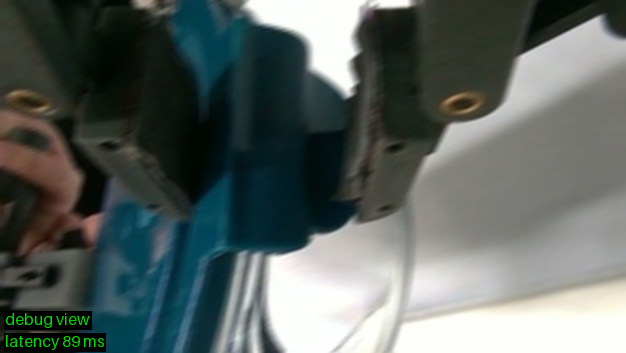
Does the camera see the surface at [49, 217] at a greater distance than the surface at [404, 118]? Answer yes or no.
Yes
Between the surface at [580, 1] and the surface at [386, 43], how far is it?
2.8 cm
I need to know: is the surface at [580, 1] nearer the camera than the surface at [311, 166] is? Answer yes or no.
Yes
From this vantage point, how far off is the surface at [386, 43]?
7.7 cm
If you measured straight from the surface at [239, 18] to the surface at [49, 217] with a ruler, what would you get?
22.2 cm
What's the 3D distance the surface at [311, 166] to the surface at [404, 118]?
3.6 cm
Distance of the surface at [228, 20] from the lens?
11.4 cm
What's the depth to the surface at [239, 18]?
10.9 cm
